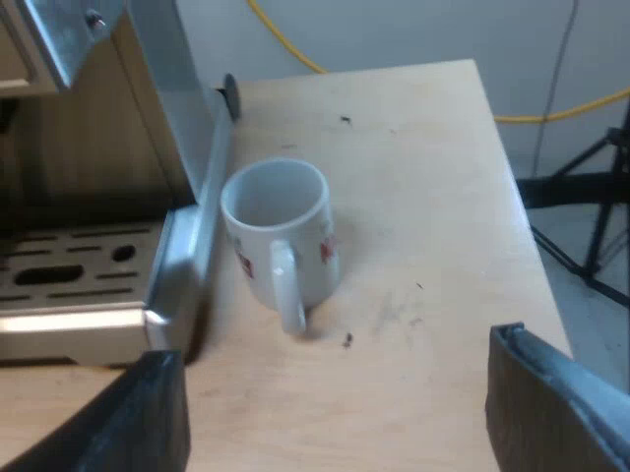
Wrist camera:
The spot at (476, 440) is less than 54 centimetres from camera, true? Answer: Yep
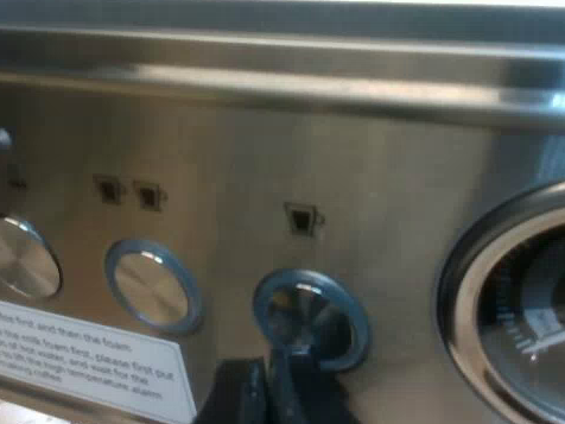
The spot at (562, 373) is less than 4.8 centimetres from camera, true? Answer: Nope
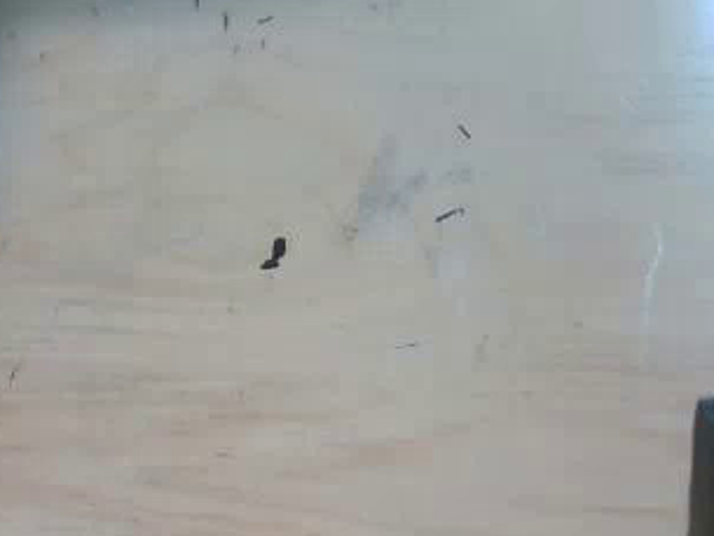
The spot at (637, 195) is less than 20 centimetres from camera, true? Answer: Nope
